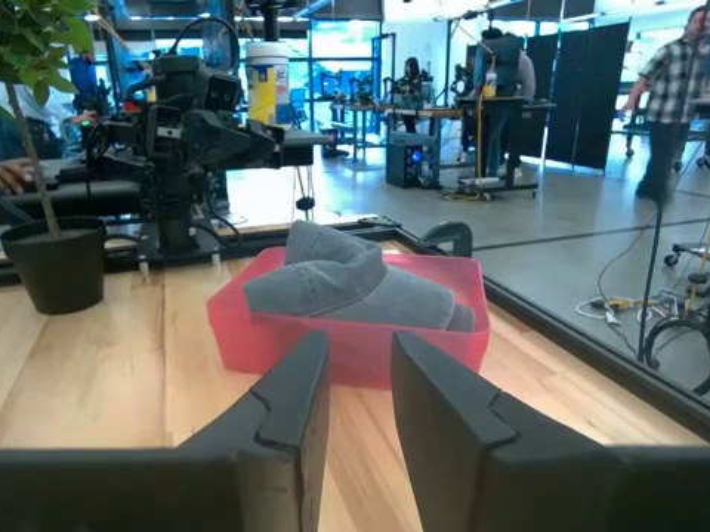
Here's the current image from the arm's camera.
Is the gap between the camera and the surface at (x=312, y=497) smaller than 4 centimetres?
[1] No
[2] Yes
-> [1] No
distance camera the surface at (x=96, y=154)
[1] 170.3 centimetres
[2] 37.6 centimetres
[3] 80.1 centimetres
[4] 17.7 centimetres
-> [3] 80.1 centimetres
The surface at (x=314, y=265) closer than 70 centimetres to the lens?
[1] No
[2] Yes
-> [2] Yes
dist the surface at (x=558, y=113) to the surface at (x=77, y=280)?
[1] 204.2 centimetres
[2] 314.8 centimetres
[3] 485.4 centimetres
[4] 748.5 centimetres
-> [3] 485.4 centimetres
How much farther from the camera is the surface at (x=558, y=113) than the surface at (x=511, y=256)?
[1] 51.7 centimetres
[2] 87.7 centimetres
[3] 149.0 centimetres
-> [3] 149.0 centimetres
